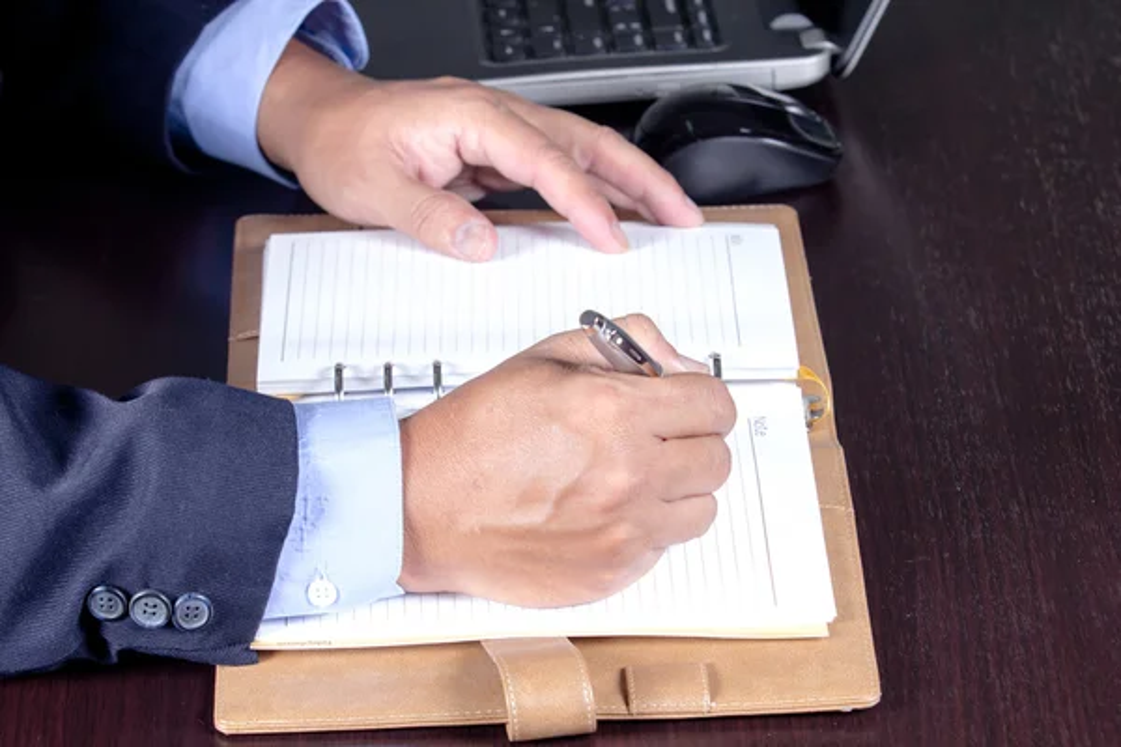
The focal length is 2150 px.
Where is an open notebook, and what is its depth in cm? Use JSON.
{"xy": [518, 309], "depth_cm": 83.6}
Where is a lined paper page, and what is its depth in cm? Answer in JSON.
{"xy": [681, 587], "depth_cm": 75.7}
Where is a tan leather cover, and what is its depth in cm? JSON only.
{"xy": [563, 662], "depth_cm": 72.9}
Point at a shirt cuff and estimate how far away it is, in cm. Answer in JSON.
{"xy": [342, 510], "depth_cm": 75.6}
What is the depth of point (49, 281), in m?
0.880
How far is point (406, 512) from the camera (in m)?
0.758
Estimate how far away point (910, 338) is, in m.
0.860
